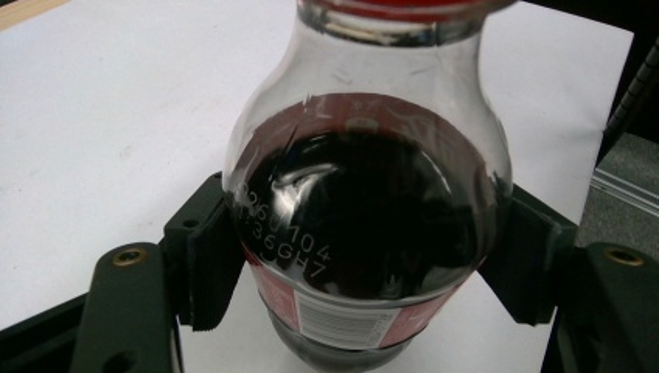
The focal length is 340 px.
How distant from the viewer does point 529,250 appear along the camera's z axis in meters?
0.080

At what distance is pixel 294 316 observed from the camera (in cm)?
8.5

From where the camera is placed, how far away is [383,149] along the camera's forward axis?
0.066 meters

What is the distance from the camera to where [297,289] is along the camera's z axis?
0.241ft

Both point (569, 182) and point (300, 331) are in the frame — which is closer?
point (300, 331)

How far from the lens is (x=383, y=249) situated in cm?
6.8

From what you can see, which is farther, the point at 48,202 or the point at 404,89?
the point at 48,202

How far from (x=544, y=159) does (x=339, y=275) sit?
228 mm

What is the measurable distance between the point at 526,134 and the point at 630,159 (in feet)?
3.541

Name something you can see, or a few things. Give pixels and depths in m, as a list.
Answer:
- cola bottle (366,226): 0.067 m

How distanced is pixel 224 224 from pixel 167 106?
0.210m

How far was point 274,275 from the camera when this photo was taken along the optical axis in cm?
7.6

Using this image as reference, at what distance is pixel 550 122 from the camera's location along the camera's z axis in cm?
25.9

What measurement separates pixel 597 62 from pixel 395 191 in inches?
14.00

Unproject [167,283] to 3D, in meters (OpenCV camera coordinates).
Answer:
(-0.031, 0.019, 0.065)

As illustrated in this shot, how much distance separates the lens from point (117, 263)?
2.73 inches

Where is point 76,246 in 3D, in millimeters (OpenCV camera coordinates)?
(-142, 34, 189)

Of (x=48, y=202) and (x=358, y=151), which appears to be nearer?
(x=358, y=151)
